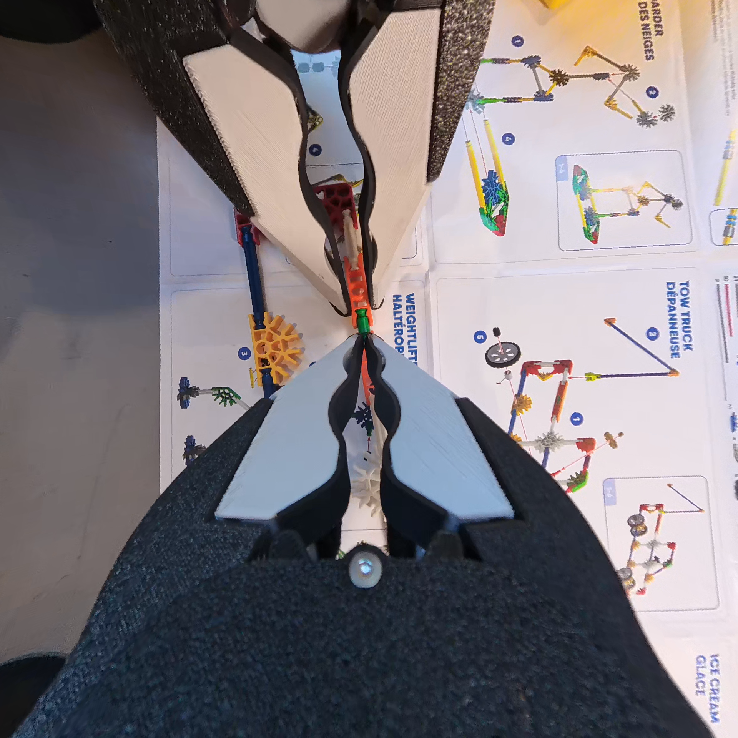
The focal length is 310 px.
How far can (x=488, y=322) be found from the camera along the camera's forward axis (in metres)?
0.164

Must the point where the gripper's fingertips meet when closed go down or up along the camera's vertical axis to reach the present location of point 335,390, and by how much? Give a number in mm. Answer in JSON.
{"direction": "down", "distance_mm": 21}

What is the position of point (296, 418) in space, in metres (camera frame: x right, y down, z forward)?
(-0.021, 0.014, 0.088)

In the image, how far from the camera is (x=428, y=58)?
83 mm

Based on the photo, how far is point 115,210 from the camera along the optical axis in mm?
169

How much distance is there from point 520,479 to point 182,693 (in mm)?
69

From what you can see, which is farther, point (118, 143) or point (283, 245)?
point (118, 143)

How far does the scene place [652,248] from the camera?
0.538ft

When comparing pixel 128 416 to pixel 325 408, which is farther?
pixel 128 416

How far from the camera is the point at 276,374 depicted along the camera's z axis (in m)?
0.160

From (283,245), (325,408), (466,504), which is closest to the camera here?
(466,504)

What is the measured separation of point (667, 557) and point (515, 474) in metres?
0.161

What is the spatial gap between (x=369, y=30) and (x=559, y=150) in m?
0.139

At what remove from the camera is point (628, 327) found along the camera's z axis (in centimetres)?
16.3

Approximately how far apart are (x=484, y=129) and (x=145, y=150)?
18.6 centimetres

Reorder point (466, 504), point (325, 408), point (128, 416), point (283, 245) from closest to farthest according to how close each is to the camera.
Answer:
point (466, 504), point (325, 408), point (283, 245), point (128, 416)

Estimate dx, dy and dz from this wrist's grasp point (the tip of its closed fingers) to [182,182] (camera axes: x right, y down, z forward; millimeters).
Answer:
(-102, -88, 16)

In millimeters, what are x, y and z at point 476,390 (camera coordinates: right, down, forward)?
(57, 11, 163)

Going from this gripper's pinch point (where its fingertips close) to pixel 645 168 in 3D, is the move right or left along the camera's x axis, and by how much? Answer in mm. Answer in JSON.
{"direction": "right", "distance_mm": 148}

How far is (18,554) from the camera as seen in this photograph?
160mm

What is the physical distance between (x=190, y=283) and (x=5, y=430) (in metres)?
0.123

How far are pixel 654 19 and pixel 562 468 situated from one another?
24.8cm

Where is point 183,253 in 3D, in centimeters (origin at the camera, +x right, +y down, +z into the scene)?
(-10.1, -6.2, 16.8)

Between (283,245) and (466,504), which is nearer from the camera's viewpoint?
(466,504)

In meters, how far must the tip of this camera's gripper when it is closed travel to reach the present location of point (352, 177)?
0.092

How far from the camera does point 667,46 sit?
0.168 metres

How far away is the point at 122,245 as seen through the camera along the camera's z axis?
0.550ft
